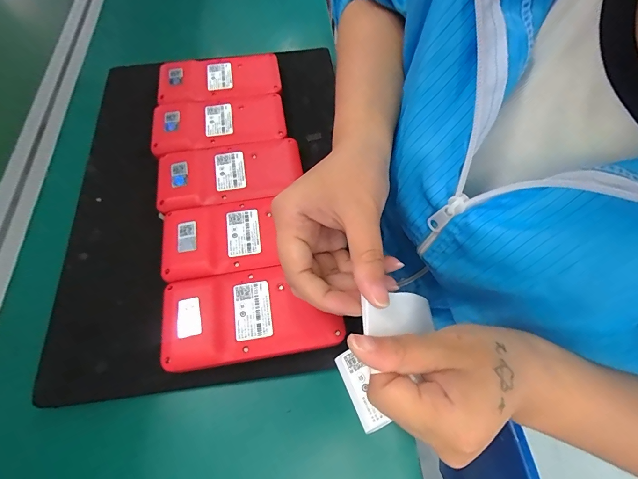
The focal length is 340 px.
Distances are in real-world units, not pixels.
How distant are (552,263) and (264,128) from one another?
0.251 m

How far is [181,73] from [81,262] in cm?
20.8

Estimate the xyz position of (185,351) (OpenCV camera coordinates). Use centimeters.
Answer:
(-8.6, 7.2, 22.2)

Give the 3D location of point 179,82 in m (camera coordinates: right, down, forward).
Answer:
(-0.139, -0.157, 0.343)

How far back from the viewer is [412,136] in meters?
0.207

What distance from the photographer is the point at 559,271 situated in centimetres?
17.0

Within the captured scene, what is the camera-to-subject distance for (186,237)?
0.849ft

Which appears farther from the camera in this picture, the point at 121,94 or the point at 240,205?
the point at 121,94

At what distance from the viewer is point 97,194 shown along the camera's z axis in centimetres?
30.7

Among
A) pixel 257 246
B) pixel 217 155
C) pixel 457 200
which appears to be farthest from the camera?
pixel 217 155

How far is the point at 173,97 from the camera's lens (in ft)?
1.081

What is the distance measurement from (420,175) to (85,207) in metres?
0.278

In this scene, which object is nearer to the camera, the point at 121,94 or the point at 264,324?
the point at 264,324

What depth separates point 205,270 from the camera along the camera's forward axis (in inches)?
9.90

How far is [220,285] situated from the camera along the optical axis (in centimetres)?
24.4

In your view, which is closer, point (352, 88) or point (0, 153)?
point (352, 88)

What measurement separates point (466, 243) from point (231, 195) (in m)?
0.182

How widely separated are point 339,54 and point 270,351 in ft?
0.821

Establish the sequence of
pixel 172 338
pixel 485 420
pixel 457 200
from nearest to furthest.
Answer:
pixel 485 420, pixel 457 200, pixel 172 338

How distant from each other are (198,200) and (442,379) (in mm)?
220

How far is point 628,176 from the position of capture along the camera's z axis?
15.1 cm

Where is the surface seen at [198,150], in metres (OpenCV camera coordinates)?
(-0.107, -0.079, 0.304)

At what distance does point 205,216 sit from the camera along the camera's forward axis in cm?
27.0
